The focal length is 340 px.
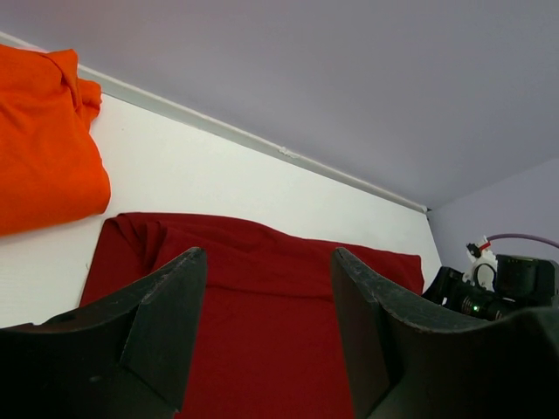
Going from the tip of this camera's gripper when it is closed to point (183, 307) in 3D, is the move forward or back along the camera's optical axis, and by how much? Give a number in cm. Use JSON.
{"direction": "back", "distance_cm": 3.6}

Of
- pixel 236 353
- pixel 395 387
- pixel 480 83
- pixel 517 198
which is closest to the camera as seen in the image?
pixel 395 387

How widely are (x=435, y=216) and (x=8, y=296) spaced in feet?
3.21

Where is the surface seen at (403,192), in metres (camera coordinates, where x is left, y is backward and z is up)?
(-0.318, -0.897, 0.058)

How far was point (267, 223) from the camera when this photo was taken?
0.55 meters

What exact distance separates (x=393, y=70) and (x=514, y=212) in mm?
543

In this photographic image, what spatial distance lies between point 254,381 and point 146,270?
18.8 centimetres

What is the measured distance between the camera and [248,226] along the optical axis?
49.1 cm

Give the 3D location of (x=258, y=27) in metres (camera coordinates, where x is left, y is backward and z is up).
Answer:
(0.030, -0.445, 0.245)

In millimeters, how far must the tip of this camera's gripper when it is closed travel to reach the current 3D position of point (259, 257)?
345

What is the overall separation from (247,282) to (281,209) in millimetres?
164

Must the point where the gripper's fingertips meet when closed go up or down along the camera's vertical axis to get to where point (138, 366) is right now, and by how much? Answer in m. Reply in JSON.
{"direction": "down", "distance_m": 0.019}

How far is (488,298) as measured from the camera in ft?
1.64

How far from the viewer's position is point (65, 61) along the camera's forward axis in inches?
13.53

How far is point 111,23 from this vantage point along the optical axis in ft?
1.38

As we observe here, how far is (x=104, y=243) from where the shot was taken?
0.38 metres

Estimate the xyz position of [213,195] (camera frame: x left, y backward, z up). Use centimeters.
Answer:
(10.0, -50.2, 2.7)

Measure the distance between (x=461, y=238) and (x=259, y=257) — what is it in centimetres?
67.2

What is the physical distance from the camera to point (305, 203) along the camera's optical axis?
0.63 meters

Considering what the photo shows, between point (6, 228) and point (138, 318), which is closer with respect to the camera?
point (138, 318)

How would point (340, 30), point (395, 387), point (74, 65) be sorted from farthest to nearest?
1. point (340, 30)
2. point (74, 65)
3. point (395, 387)

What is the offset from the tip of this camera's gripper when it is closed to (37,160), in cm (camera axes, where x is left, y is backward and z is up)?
(22.1, -16.5, 6.7)

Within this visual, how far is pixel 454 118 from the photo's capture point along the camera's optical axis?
0.64 meters

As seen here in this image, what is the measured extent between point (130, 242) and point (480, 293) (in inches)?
19.69

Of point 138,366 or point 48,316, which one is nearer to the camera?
point 138,366

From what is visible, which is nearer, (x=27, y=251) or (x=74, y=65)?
(x=27, y=251)

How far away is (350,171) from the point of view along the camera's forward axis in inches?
30.76
